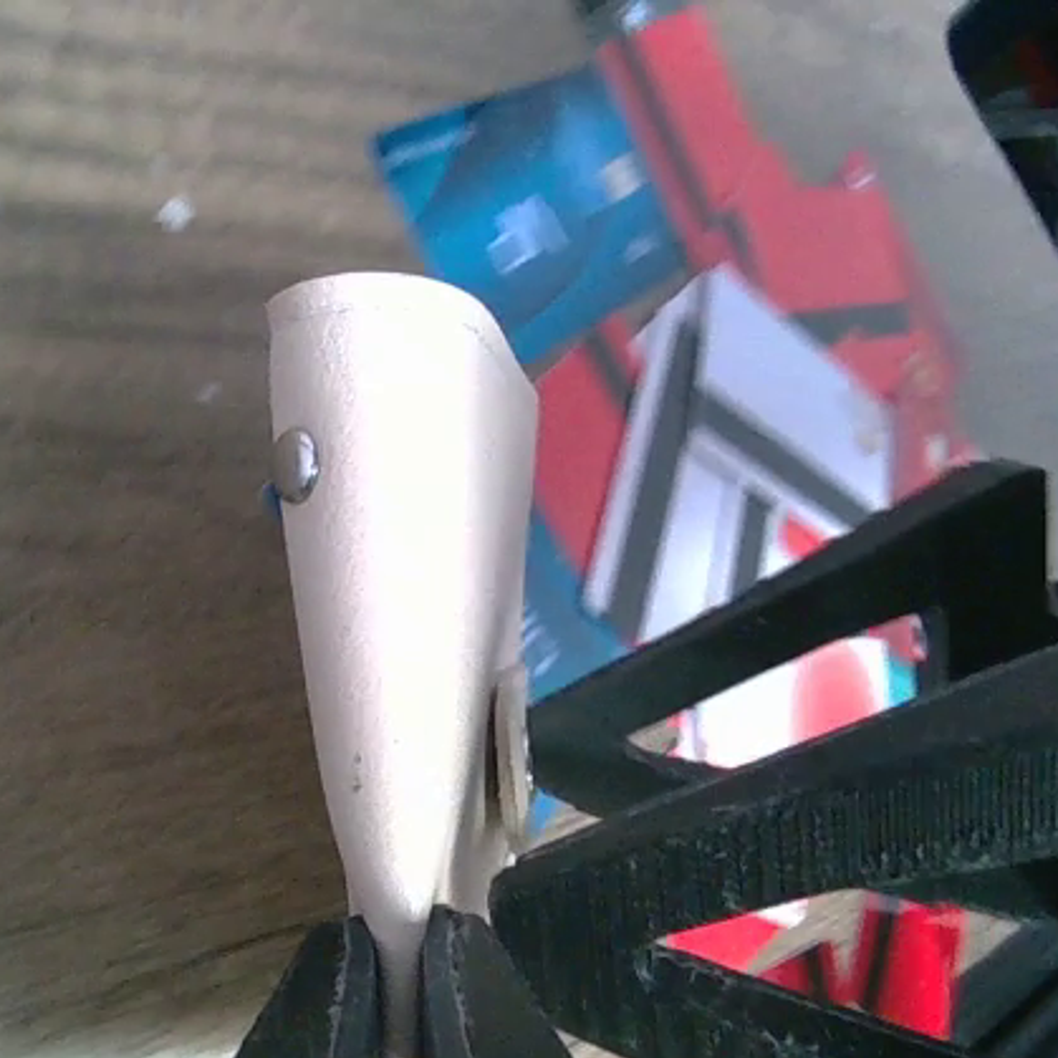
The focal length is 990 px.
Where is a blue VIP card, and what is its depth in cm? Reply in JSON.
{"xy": [526, 195], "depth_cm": 21.6}
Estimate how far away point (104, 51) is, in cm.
15.9
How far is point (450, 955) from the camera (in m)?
0.08
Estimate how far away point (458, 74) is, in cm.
20.8
